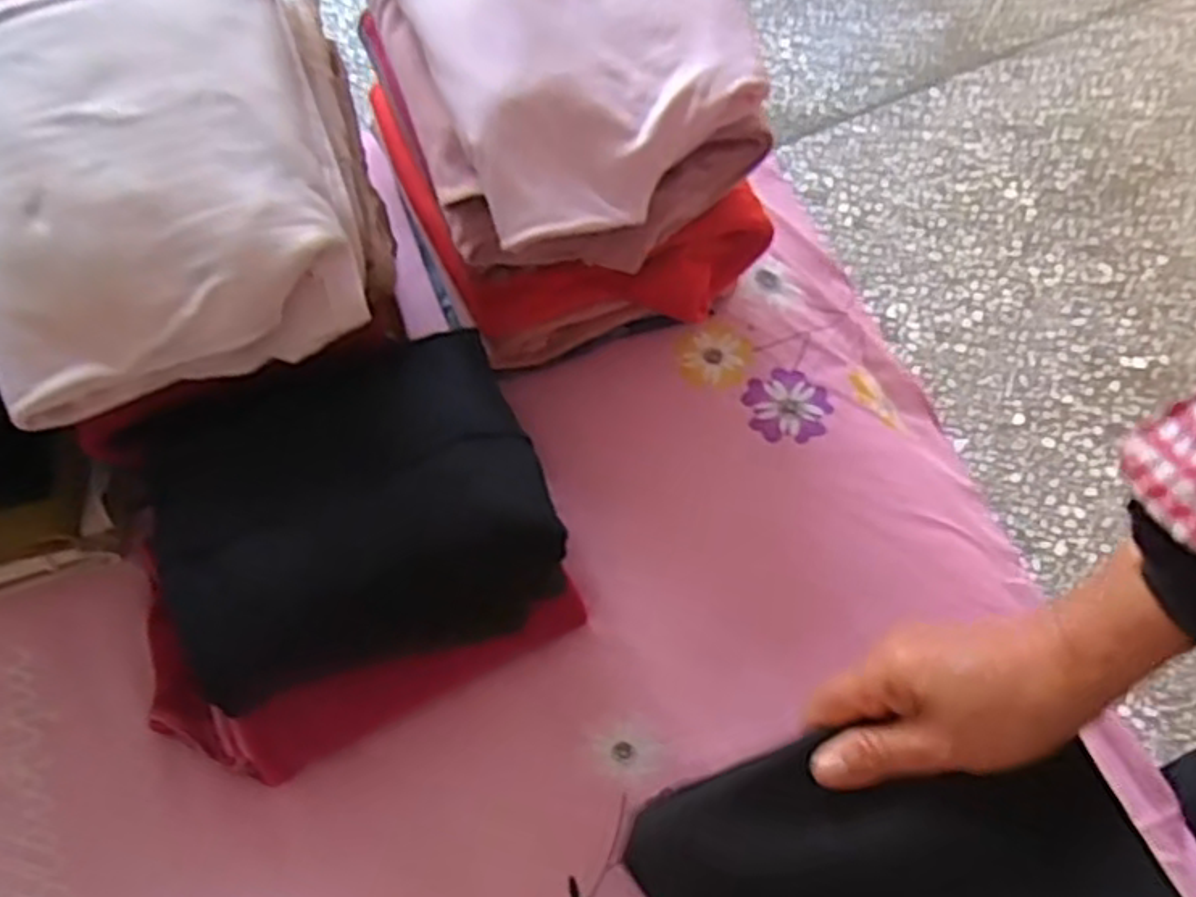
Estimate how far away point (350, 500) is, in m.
0.474
